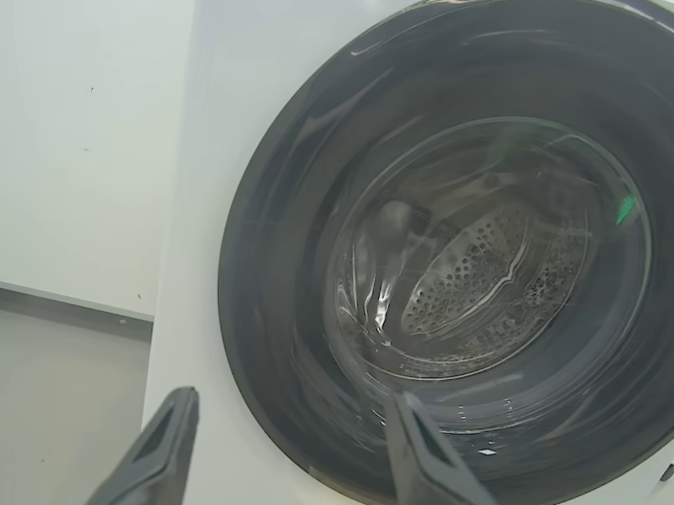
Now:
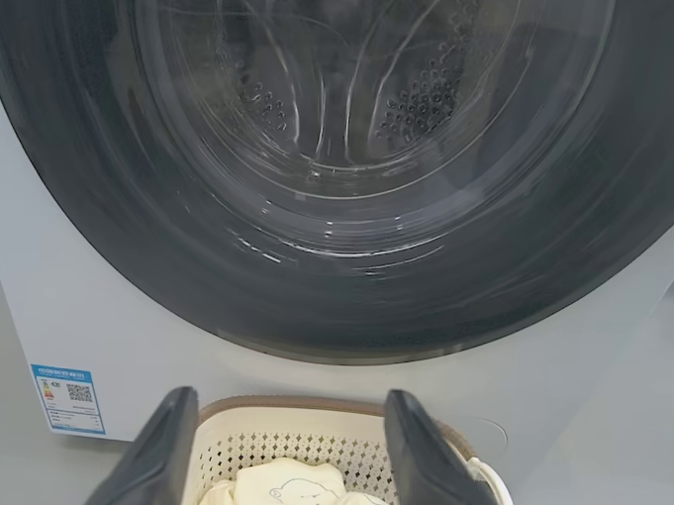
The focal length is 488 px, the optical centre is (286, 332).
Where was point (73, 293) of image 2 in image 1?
[206, 440]
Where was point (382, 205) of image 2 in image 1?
[463, 391]
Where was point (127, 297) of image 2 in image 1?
[252, 447]
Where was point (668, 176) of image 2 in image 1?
out of view
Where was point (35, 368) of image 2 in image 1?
hidden
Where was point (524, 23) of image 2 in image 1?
[575, 285]
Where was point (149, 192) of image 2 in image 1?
[307, 372]
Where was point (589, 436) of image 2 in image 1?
out of view
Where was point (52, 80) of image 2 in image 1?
[265, 293]
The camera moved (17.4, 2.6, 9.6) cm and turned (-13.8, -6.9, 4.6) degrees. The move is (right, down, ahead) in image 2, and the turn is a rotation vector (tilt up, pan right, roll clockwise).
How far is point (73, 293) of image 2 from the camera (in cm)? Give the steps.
In image 1: (206, 440)
Lens distortion: small
Corrected for the turn = (206, 440) rotated by (13.8, 6.9, -4.6) degrees = (271, 324)
Parallax in x = 271 − 73 = 198 px
Pixels from centre = 271 − 286 = -15 px
Depth = (focal length × move right − pixels from centre × move ahead) ÷ parallax = (488 × 17.4 − (-15) × 9.6) ÷ 198 = (8491.2 − (-144)) ÷ 198 = 8635.2 ÷ 198 = 43.6 cm
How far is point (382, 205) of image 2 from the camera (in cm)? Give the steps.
In image 1: (463, 391)
Lens distortion: small
Corrected for the turn = (463, 391) rotated by (13.8, 6.9, -4.6) degrees = (533, 255)
Parallax in x = 533 − 382 = 151 px
Pixels from centre = 533 − 286 = 247 px
Depth = (focal length × move right − pixels from centre × move ahead) ÷ parallax = (488 × 17.4 − 247 × 9.6) ÷ 151 = (8491.2 − 2371.2) ÷ 151 = 6120 ÷ 151 = 40.5 cm
